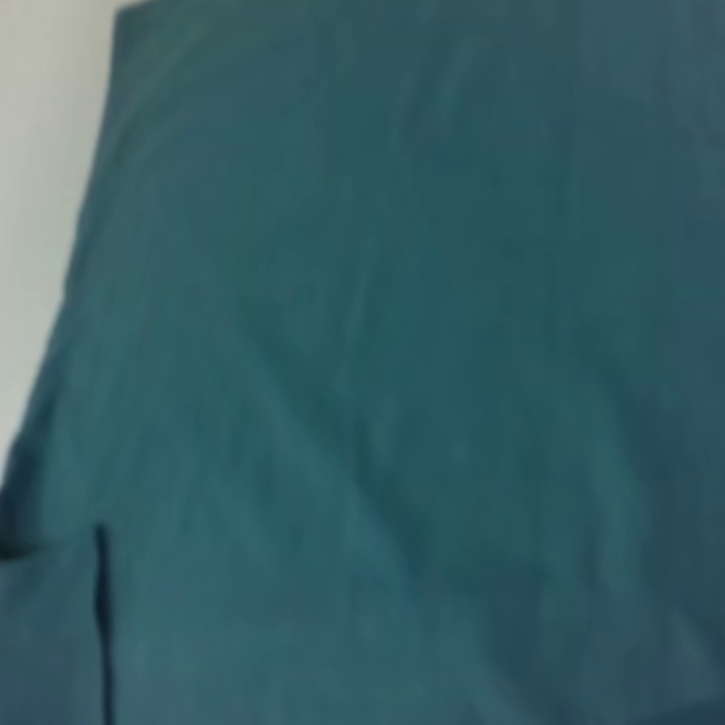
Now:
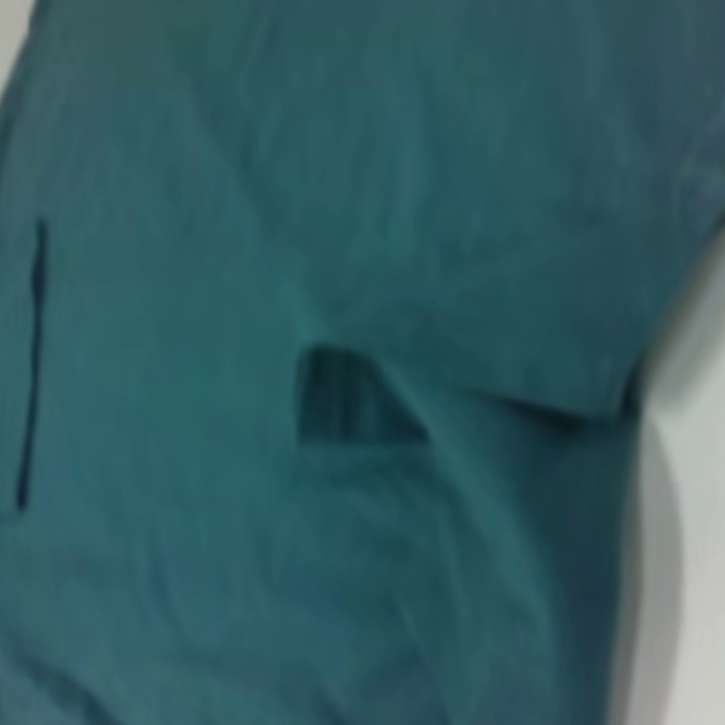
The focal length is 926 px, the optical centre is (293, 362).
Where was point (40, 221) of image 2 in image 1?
[99, 528]
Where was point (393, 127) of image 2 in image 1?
[578, 437]
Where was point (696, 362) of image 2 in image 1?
out of view
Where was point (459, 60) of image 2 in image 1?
[659, 352]
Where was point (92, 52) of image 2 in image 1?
[145, 322]
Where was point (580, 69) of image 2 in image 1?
out of view
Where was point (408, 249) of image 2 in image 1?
[646, 614]
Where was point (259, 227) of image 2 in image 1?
[404, 560]
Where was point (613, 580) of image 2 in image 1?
out of view
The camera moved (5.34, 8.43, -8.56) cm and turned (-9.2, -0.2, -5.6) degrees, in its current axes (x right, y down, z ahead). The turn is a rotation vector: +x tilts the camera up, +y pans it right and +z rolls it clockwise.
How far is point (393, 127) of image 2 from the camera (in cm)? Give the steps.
Same point in image 1: (578, 437)
Lens distortion: small
Corrected for the turn = (578, 437) rotated by (9.2, 0.2, 5.6) degrees = (579, 316)
Shift in y = 316 − 127 = 189 px
Pixels from centre = 316 − 362 = -46 px
Depth = (focal length × move down − pixels from centre × move ahead) / shift = (926 × 8.43 − (-46) × (-8.56)) / 189 = (7806.18 − 393.76) / 189 = 7412.42 / 189 = 39.2 cm
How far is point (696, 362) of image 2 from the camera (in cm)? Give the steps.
Same point in image 1: out of view, so can't triangulate
Depth by eye ≈ 28.2 cm
